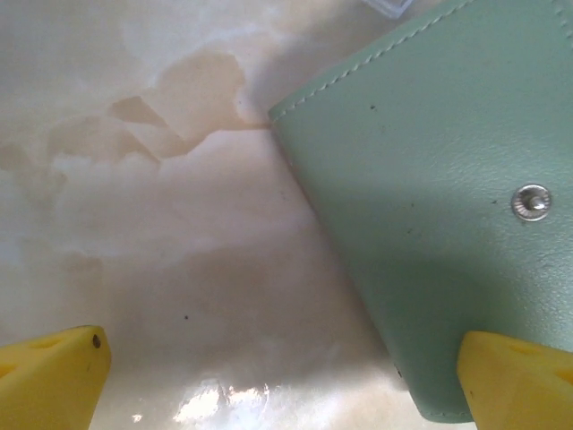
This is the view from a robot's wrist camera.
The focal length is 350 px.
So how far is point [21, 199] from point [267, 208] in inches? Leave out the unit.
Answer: 2.8
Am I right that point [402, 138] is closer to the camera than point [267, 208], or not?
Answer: yes
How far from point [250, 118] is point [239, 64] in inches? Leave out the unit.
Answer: 0.6
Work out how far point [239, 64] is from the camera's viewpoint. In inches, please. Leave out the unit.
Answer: 4.2
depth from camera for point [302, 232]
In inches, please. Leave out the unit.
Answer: 4.4
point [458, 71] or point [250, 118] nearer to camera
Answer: point [458, 71]
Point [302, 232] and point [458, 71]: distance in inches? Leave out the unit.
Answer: 2.4
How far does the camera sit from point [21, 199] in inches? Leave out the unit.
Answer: 3.9
